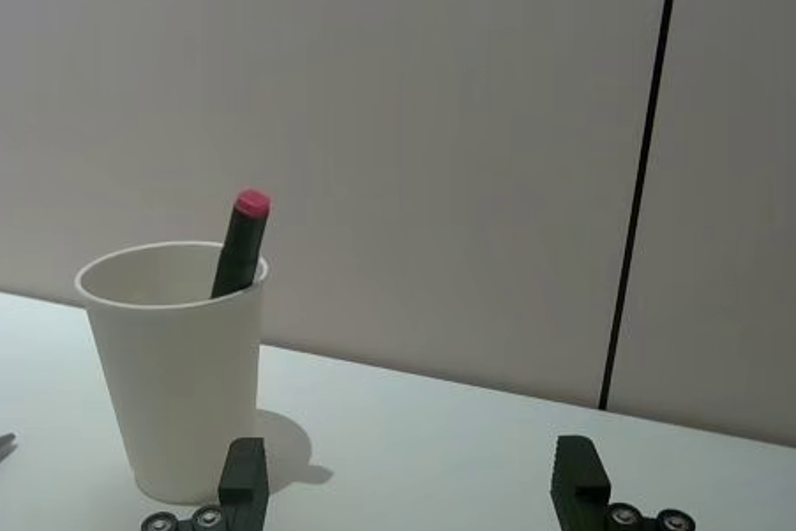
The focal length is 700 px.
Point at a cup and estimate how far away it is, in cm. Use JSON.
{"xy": [177, 346], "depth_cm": 29.3}
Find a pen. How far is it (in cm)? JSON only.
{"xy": [235, 270], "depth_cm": 29.9}
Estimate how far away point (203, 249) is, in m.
0.356
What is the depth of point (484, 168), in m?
0.406
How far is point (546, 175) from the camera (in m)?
0.394
